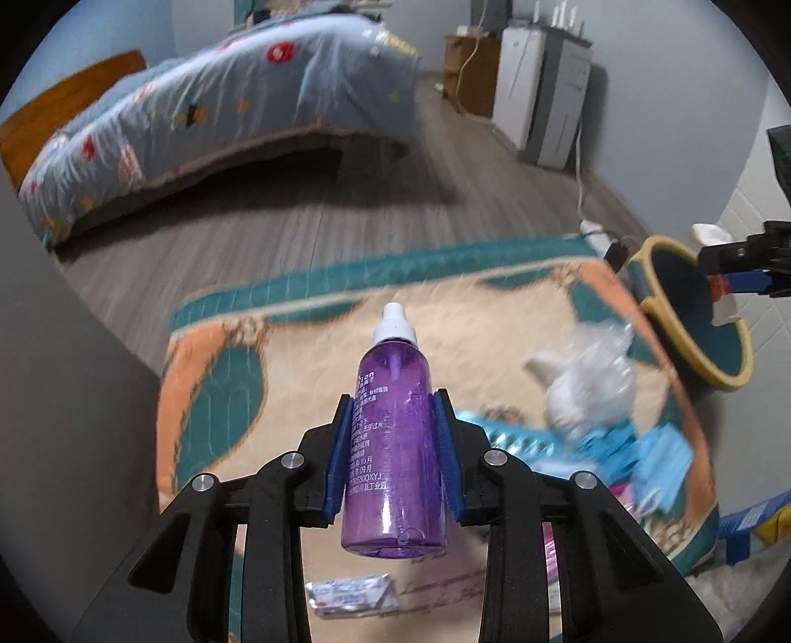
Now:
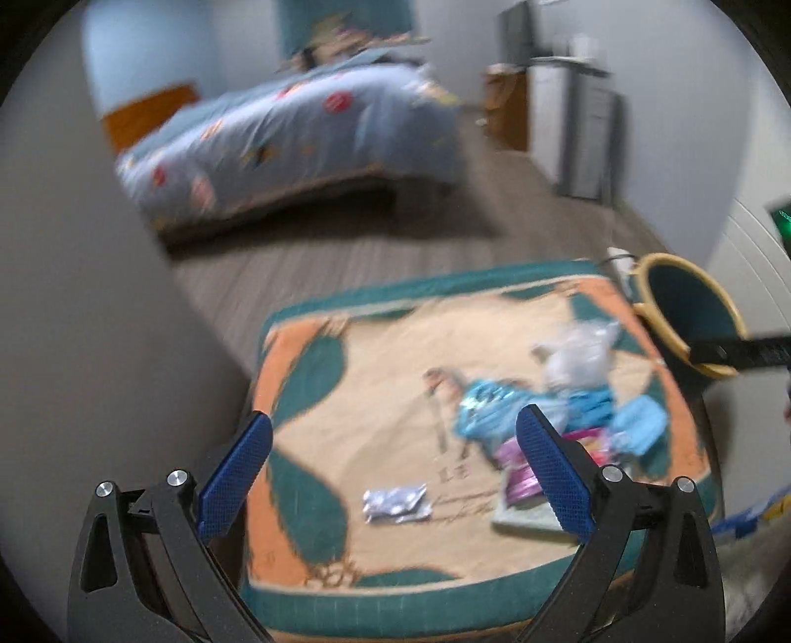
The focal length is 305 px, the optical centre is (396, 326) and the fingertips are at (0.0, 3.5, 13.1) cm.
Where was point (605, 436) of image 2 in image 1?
[630, 492]
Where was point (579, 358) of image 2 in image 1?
[597, 384]
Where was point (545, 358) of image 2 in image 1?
[546, 378]
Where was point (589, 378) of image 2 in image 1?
[609, 412]
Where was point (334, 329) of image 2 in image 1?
[248, 334]
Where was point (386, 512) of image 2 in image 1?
[340, 608]
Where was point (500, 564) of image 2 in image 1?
out of view
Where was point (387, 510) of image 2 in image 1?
[340, 607]
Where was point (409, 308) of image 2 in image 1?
[353, 301]
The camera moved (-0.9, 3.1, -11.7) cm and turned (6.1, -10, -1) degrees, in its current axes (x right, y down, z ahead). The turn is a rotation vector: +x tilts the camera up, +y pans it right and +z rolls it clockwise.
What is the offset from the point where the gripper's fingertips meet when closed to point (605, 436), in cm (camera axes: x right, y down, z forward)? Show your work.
Same point in image 1: (630, 492)
Lens distortion: too large to triangulate
Depth ≈ 21.6 cm
Right of the camera ≈ 19.0 cm
Down from the camera ≈ 10.0 cm
Offset = (right, down, depth) − fingertips = (19.0, 10.0, 21.6) − (0.0, 3.5, 13.1) = (19.0, 6.5, 8.5) cm
Between the fingers? no
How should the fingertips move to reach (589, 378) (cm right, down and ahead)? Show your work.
Same point in image 1: (609, 412)
Lens distortion: too large to triangulate
Depth ≈ 25.3 cm
Right of the camera ≈ 18.9 cm
Down from the camera ≈ 5.1 cm
Offset = (right, down, depth) − fingertips = (18.9, 5.1, 25.3) − (0.0, 3.5, 13.1) = (18.9, 1.6, 12.2) cm
Between the fingers? no
